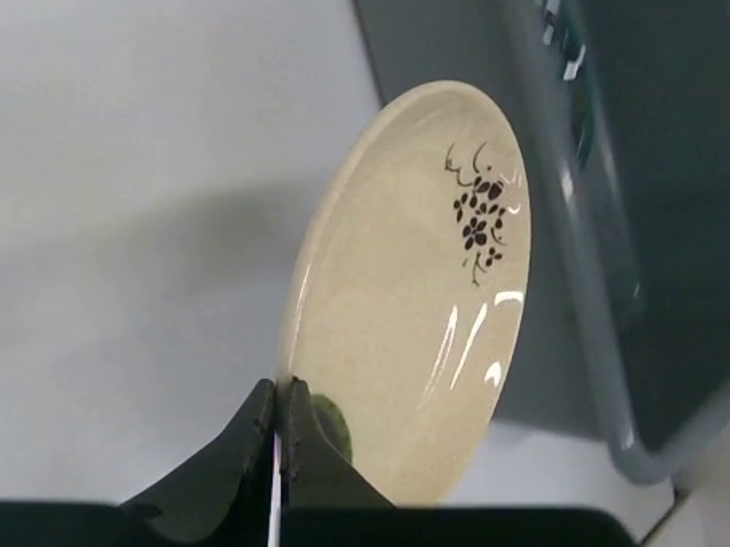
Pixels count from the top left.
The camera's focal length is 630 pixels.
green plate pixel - No green plate in this image.
